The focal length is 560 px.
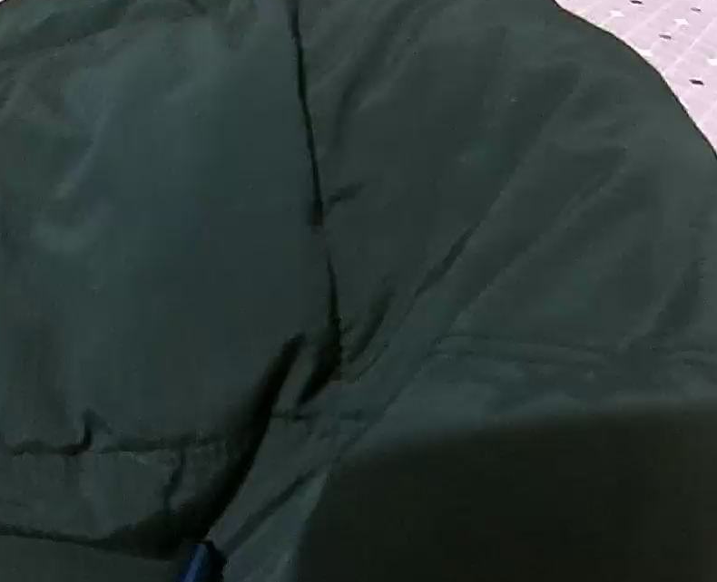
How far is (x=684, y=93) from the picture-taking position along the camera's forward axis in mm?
266

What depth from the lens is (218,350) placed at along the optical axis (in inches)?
5.31

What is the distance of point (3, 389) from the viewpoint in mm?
133

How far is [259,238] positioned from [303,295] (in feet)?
0.07

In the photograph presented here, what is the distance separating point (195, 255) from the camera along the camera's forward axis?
0.485 feet

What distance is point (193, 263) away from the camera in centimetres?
14.7

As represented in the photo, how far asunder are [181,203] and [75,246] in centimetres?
3.5

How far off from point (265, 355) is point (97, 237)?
0.07 meters

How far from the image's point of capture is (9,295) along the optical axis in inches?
5.80

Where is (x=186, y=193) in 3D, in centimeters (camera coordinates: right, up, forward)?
(-4.9, 3.0, 15.7)

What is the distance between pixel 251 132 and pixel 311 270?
0.05m

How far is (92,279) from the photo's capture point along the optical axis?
0.15 metres

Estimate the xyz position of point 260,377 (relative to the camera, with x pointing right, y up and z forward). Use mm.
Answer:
(-23, -20, 131)

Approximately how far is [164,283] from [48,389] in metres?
0.04

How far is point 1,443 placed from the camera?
12.7 cm

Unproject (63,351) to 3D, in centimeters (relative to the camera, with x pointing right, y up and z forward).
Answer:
(-8.0, -1.4, 13.8)

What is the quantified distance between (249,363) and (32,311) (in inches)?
2.79

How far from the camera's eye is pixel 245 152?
0.16 metres
